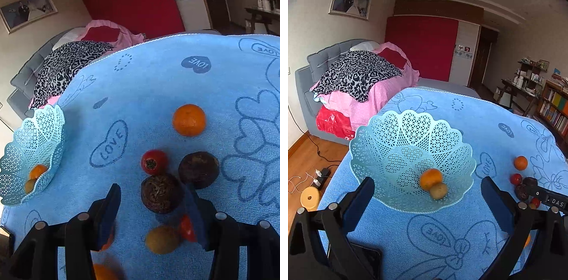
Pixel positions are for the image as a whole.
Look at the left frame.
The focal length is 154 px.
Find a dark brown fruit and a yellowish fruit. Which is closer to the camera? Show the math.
Dark brown fruit: at (162, 193), depth ≈ 13.3 cm
Yellowish fruit: at (162, 240), depth ≈ 10.7 cm
Comparison: 10.7 < 13.3
Closer to the camera: yellowish fruit
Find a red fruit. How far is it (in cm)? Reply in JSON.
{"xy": [153, 162], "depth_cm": 15.4}
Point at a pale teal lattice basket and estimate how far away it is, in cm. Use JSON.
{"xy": [36, 137], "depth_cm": 28.4}
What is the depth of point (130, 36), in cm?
170.0
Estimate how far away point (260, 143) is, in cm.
14.4
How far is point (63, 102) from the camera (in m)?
0.371
